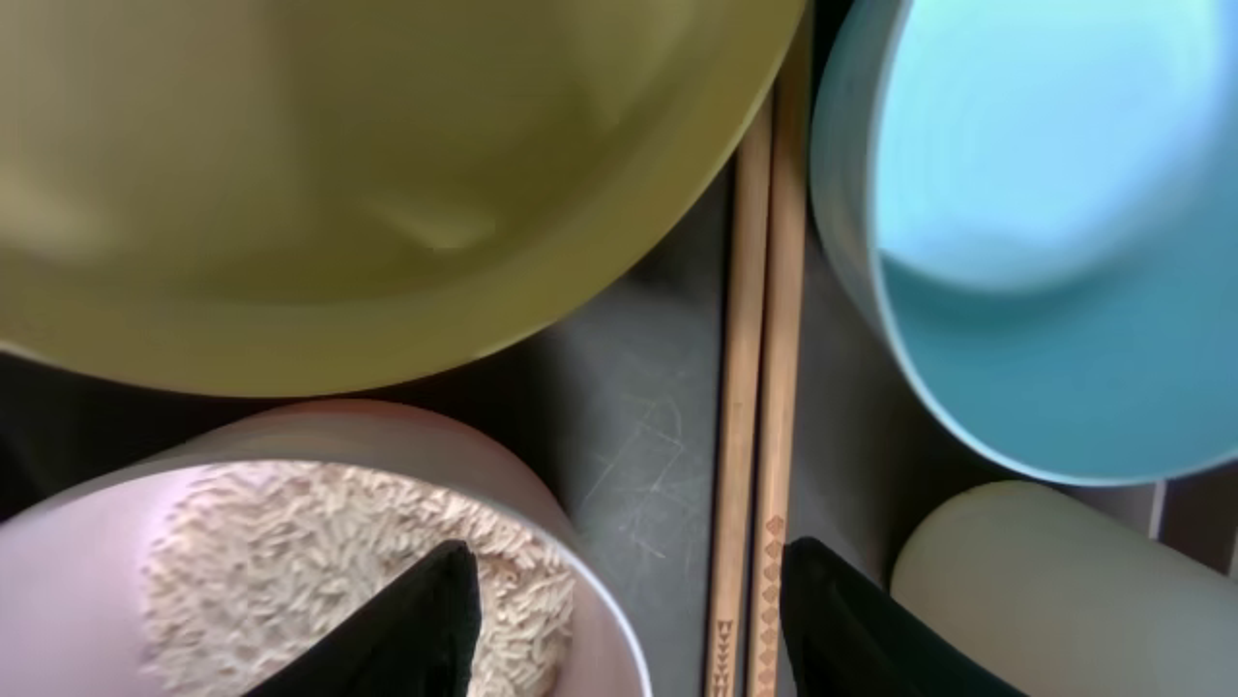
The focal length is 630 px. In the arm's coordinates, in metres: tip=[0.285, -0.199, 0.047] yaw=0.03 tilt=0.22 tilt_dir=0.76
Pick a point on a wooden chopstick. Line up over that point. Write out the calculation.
Wooden chopstick: at (794, 93)
Going straight down, the gripper lands at: (580, 425)
Error right in the image ~ 0.042 m
Error up in the image ~ 0.073 m
Image right, in the arm's axes = (cos(yaw), sin(yaw)) = (cos(0.03), sin(0.03)) = (1.000, 0.030)
Image up, in the arm's axes = (-sin(yaw), cos(yaw)) = (-0.030, 1.000)
Move = error right * image right + error up * image up = 0.042 * (1.000, 0.030) + 0.073 * (-0.030, 1.000) = (0.040, 0.074) m
Goal = tip + move = (0.285, -0.199) + (0.040, 0.074) = (0.325, -0.125) m
Length of the move = sqrt(0.040**2 + 0.074**2) = 0.084 m
Already lined up (within 0.02 m)? 0.084 >= 0.02, so no
